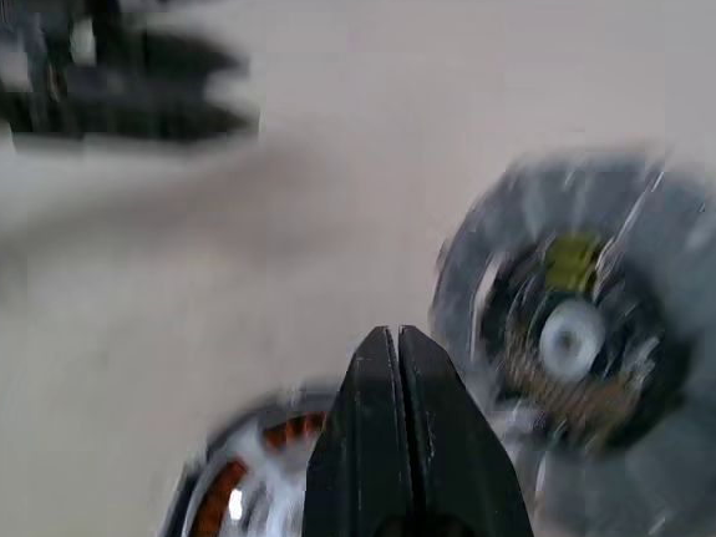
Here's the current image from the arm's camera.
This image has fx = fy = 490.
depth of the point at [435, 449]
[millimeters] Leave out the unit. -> 67
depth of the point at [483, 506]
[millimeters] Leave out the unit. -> 61
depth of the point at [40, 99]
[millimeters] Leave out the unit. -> 178
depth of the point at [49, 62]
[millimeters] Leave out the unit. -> 176
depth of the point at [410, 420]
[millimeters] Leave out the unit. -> 73
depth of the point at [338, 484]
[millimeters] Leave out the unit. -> 64
